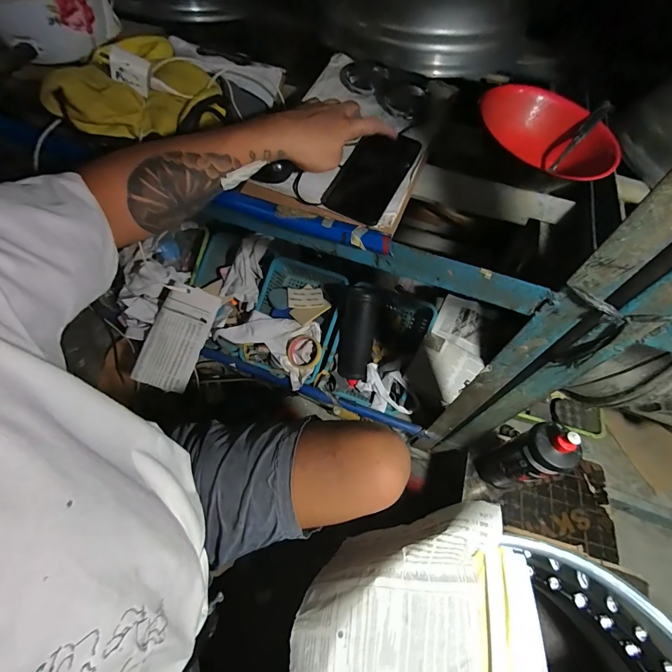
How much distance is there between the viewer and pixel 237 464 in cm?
45.3

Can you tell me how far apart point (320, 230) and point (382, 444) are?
0.900ft

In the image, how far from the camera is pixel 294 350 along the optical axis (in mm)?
910

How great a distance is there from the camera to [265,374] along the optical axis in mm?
891

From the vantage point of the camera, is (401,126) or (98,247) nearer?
(98,247)

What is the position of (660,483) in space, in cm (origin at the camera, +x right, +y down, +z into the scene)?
(92.3, 41.9, 95.1)

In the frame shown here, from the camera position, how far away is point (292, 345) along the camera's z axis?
910mm

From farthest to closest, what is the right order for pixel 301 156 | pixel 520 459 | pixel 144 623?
pixel 520 459 → pixel 301 156 → pixel 144 623

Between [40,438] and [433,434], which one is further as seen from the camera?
[433,434]

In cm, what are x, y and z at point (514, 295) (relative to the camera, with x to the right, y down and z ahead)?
(20.4, -4.7, 38.3)

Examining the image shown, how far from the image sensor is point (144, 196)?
1.151ft

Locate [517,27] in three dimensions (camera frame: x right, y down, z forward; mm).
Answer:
(384, -653, 707)

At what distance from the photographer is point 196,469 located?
46.6 cm

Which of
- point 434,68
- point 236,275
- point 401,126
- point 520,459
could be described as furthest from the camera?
point 236,275

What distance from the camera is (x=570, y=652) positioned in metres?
0.595

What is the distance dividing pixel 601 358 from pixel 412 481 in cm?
64.9

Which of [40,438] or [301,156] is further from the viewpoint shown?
[301,156]

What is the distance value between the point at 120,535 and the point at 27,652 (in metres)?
0.076

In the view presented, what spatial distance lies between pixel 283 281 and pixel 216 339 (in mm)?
262

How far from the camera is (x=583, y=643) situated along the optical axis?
59.0cm

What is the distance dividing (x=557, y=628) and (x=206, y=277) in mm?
1150

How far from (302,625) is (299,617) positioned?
0.011m

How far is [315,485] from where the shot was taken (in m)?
0.411
